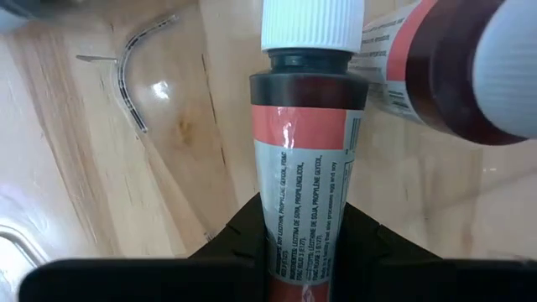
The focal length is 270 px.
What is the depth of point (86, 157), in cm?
12.5
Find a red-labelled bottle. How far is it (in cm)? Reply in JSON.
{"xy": [306, 168], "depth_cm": 6.3}
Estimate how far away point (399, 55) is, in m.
0.073
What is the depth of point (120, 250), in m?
0.143
